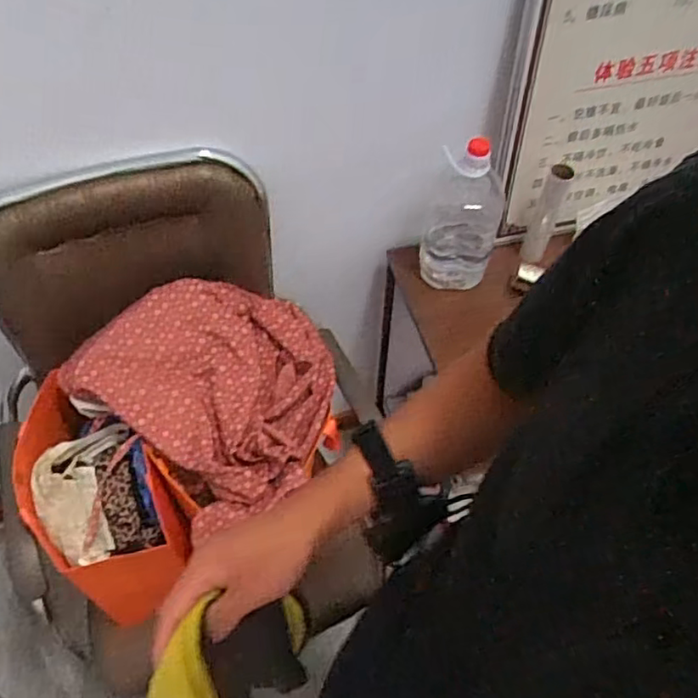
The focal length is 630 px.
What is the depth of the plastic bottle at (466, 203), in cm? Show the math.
Opposite edges: (484, 136), (445, 291)
True size: about 27.1 cm
Apparent size = sqrt((484 - 445)^2 + (291 - 136)^2) = 160 px
Distance = focal length * true size / apparent size = 630 * 27.1 / 160 = 106.7 cm
